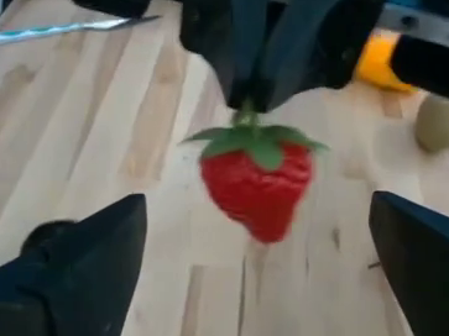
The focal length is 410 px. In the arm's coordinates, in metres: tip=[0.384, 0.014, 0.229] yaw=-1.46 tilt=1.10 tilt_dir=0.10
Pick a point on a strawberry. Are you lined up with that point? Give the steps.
Strawberry: pixel (257, 183)
Spot straight below the gripper: (268, 219)
Error right in the picture ≈ -0.003 m
Error up in the picture ≈ 0.007 m
Picture right, in the arm's axes = (cos(yaw), sin(yaw)) = (cos(-1.46), sin(-1.46)) = (0.111, -0.994)
Picture up, in the arm's axes = (-sin(yaw), cos(yaw)) = (0.994, 0.111)
Move = error right × picture right + error up × picture up = -0.003 × (0.111, -0.994) + 0.007 × (0.994, 0.111) = (0.007, 0.004) m
New position = tip + move = (0.384, 0.014) + (0.007, 0.004) = (0.391, 0.018) m
Length of the move = √(0.007² + 0.004²) = 0.008 m
Lined up (within 0.02 m)? 0.008 < 0.02, so yes
